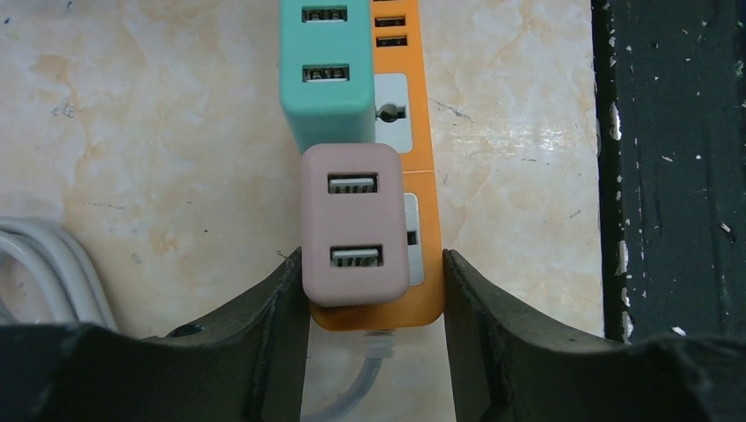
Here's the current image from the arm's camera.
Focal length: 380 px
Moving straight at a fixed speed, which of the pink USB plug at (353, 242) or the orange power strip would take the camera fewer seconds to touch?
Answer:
the pink USB plug
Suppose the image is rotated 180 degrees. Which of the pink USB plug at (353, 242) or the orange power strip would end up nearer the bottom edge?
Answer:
the pink USB plug
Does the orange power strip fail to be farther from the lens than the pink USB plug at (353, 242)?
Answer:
no
